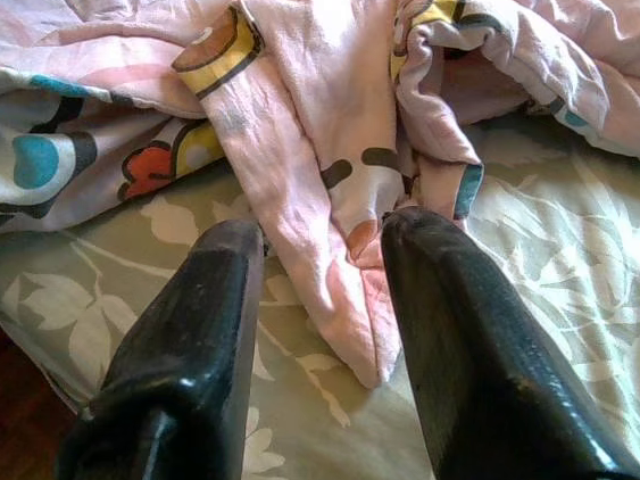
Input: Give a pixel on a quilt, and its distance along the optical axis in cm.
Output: x=314, y=234, 23 cm
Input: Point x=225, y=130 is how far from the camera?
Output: 22 cm
